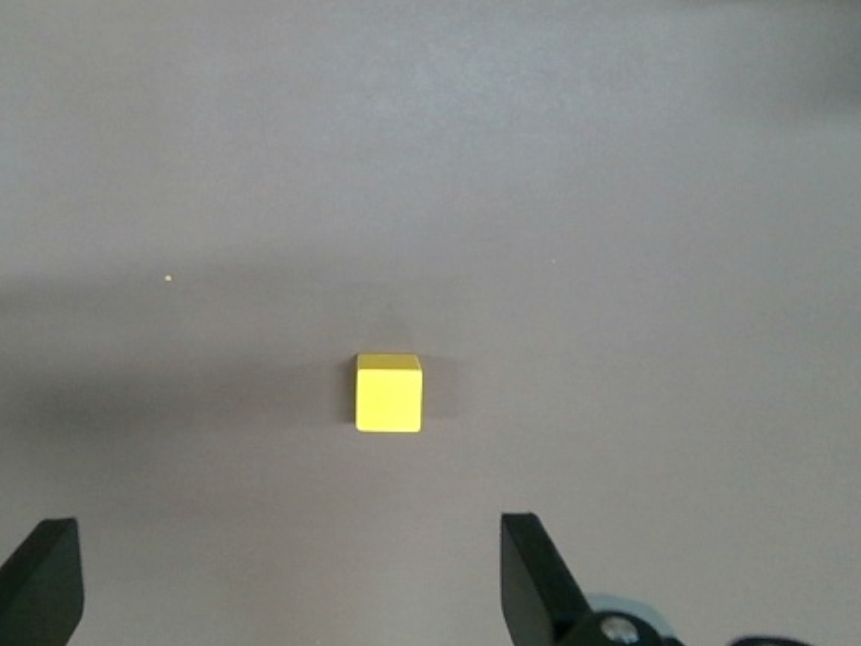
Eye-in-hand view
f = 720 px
> quick check: the yellow block at pixel (389,394) left or right of the tool tip
right
> After a 0.8 m push forward along its pointing axis, is the end effector still shy of the yellow block at pixel (389,394)? Return a boolean.
false
